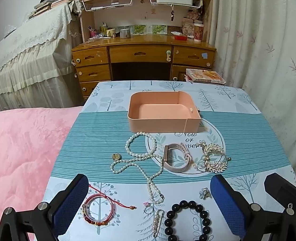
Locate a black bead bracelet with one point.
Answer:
[187, 225]

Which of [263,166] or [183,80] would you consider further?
[183,80]

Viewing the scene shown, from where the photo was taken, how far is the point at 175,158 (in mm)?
306

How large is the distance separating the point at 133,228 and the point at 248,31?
3.182 feet

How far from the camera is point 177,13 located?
3.891ft

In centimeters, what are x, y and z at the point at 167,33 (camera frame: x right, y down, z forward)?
(20.2, -94.7, 136.2)

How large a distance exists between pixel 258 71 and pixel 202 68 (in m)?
0.57

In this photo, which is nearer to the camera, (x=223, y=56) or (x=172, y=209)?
(x=172, y=209)

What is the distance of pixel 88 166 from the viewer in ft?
0.95

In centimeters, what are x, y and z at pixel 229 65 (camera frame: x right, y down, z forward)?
(57.5, -40.5, 87.0)

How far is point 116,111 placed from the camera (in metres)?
0.43

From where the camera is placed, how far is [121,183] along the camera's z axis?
0.859 ft

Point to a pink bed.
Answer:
[8, 149]

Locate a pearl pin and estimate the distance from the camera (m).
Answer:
[157, 222], 0.203 m

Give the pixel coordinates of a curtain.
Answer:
[278, 45]

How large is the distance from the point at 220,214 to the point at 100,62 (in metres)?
1.23

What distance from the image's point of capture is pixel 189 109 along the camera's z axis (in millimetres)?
414

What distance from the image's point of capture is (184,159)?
303 millimetres

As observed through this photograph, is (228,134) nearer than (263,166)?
No

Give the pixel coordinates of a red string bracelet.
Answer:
(99,210)

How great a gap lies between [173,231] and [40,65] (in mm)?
1468

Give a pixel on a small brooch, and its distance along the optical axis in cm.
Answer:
[205,193], 23.8 cm

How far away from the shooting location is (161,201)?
232mm
